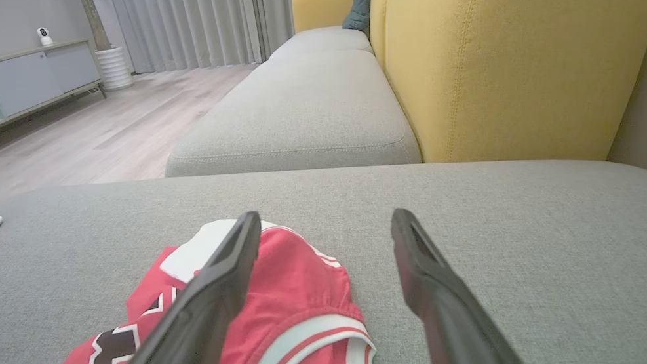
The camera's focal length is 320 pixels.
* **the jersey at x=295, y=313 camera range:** 18.9 centimetres
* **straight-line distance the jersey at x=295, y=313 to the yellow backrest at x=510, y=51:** 50.4 centimetres
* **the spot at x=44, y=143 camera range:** 197.2 centimetres
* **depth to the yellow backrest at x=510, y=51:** 48.8 centimetres
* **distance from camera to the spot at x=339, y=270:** 27.2 centimetres
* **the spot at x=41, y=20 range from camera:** 262.0 centimetres
